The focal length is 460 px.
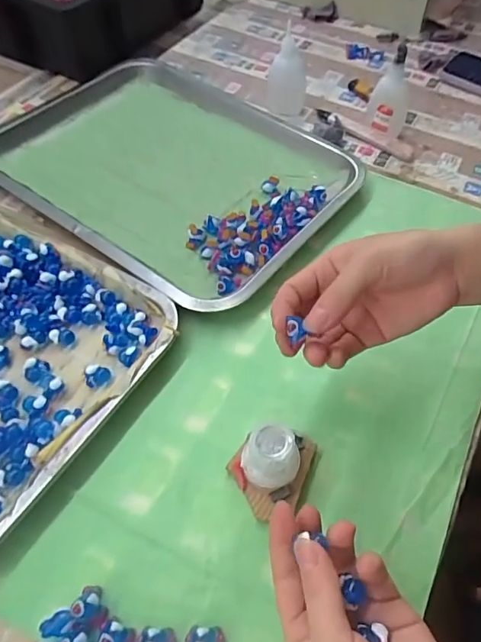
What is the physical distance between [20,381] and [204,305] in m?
0.151

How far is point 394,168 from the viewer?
519mm

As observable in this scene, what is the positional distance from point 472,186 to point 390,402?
29.6 centimetres

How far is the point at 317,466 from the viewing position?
1.031ft

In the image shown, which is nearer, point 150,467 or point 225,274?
point 150,467

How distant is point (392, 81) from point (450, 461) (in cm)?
41.8

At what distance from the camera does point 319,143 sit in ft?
1.694

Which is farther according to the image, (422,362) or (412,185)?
(412,185)

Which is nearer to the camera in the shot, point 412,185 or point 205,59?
point 412,185

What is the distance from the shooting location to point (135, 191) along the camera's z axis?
503mm

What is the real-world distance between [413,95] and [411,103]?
0.028 meters

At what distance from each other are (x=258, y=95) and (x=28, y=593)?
584 millimetres

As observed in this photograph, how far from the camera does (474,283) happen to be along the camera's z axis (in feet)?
0.902

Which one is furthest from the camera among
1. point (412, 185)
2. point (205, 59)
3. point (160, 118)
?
point (205, 59)

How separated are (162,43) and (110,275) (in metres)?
0.461

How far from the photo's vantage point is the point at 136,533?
29.4cm

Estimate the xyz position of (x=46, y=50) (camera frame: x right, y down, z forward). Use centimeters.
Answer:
(-24.0, -33.5, 62.8)

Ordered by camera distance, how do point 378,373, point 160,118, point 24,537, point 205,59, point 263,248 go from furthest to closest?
point 205,59, point 160,118, point 263,248, point 378,373, point 24,537

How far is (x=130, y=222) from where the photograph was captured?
481mm

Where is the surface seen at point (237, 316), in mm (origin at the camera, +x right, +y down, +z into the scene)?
(-2, -3, 401)

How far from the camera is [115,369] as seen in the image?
0.368m

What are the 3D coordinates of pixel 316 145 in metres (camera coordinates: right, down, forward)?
(0.085, -0.191, 0.518)

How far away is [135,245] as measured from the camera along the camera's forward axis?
459 millimetres
